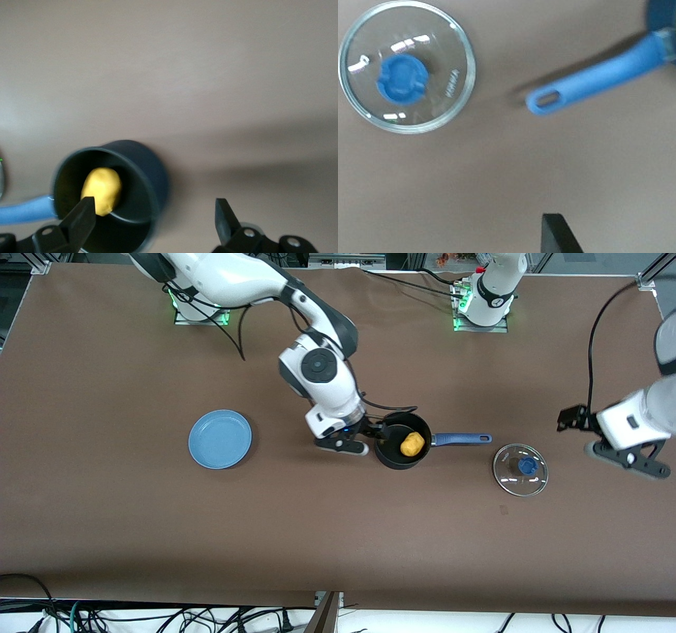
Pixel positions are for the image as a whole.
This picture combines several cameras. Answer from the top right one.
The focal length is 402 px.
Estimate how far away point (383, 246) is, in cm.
58.0
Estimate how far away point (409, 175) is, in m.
0.552
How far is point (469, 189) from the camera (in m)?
0.558
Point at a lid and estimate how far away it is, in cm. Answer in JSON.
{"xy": [407, 66], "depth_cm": 46.3}
